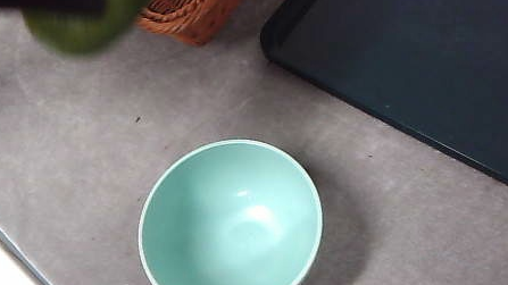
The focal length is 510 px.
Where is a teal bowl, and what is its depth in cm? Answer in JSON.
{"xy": [230, 236], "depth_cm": 37.1}
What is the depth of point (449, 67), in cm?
36.2
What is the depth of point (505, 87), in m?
0.343
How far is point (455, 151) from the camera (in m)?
0.335
